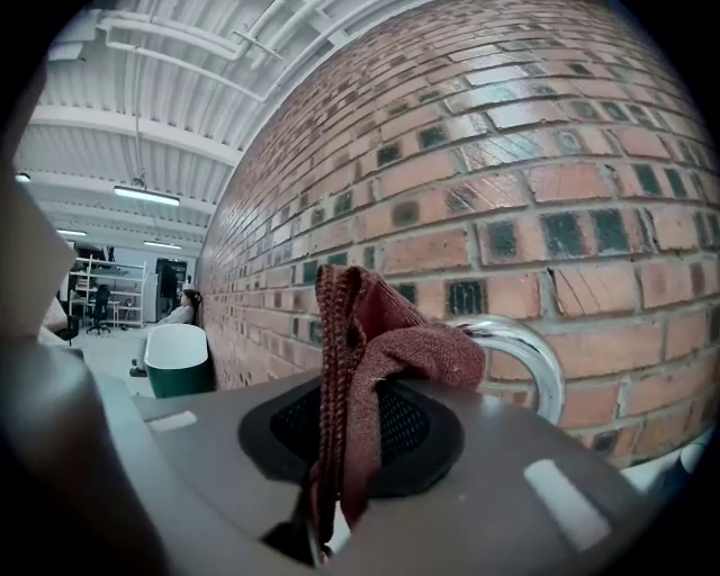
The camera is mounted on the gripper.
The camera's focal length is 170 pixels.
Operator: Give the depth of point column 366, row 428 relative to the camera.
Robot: 7.6 centimeters
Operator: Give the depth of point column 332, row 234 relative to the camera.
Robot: 31.0 centimeters
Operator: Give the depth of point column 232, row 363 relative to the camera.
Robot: 73.4 centimeters
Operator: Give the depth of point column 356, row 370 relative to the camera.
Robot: 8.7 centimeters
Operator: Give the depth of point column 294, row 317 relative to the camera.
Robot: 36.8 centimeters
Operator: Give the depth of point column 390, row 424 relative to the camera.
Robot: 7.6 centimeters
